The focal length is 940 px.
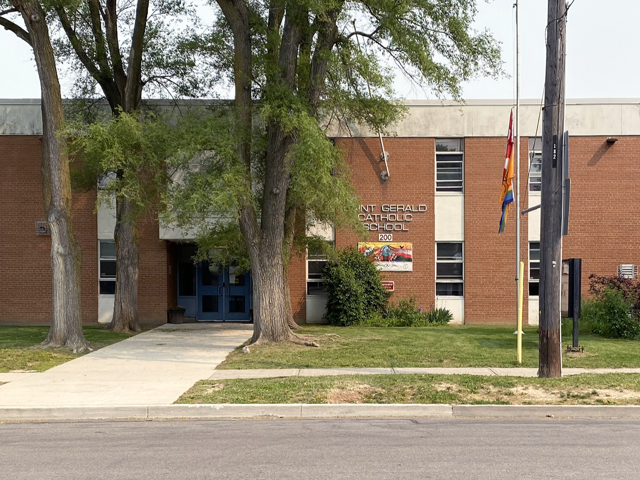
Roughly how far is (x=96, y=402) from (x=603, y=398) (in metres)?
6.29

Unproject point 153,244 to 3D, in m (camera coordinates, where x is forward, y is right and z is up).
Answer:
(27.19, -4.73, -0.11)

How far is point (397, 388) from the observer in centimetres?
1236

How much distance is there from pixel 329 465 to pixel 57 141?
42.0 feet

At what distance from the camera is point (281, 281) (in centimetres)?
1972

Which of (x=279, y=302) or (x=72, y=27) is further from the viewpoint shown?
(x=72, y=27)

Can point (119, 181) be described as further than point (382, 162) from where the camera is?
No

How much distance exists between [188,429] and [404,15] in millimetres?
10948

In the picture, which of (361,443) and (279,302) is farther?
(279,302)

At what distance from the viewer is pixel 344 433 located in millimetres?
9538

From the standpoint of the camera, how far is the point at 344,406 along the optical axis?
36.4 feet

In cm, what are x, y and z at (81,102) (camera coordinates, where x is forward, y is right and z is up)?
(2467, -612, 355)

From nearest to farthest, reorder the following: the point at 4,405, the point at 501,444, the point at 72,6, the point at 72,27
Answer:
the point at 501,444
the point at 4,405
the point at 72,6
the point at 72,27

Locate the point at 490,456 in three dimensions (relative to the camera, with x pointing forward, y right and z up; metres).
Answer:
(8.04, 1.48, -1.88)

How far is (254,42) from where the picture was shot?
1991 cm

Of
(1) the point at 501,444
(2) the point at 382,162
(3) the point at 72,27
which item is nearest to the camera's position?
(1) the point at 501,444

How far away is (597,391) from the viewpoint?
12045mm

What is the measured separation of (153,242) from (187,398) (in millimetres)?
15636

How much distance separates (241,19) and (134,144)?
3.30 metres

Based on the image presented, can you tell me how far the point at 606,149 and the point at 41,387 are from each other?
1809 centimetres

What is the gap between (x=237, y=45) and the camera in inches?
751

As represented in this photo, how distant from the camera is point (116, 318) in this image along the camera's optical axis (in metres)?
24.2

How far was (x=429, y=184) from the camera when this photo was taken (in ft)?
87.6
